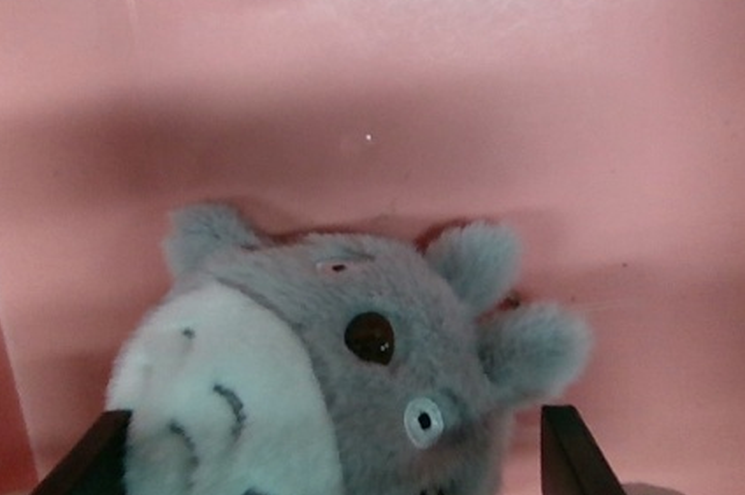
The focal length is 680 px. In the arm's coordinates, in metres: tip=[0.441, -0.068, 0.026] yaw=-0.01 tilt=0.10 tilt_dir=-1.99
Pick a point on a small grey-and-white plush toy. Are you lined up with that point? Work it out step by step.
Small grey-and-white plush toy: pixel (320, 388)
Going straight down, the gripper lands at: (340, 420)
Gap right in the picture ≈ 0.001 m
Gap up in the picture ≈ 0.027 m
Picture right, in the arm's axes = (cos(yaw), sin(yaw)) = (cos(-0.01), sin(-0.01)) = (1.000, -0.010)
Picture up, in the arm's axes = (-sin(yaw), cos(yaw)) = (0.010, 1.000)
Move = gap right · picture right + gap up · picture up = 0.001 · (1.000, -0.010) + 0.027 · (0.010, 1.000) = (0.001, 0.027) m
Goal = tip + move = (0.441, -0.068) + (0.001, 0.027) = (0.442, -0.041) m
Distance to move = √(0.001² + 0.027²) = 0.027 m
Lined up (within 0.02 m)? 0.027 ≥ 0.02, so no
